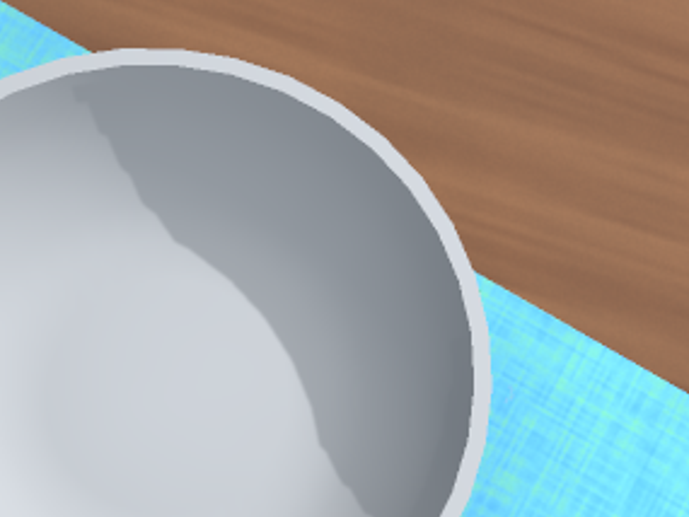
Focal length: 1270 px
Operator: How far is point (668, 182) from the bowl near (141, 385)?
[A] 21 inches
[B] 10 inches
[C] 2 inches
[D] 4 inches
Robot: D
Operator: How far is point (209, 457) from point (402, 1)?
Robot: 4 inches
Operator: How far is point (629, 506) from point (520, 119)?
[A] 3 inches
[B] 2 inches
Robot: A
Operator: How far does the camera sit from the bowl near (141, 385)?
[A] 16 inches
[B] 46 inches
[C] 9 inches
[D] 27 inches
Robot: C
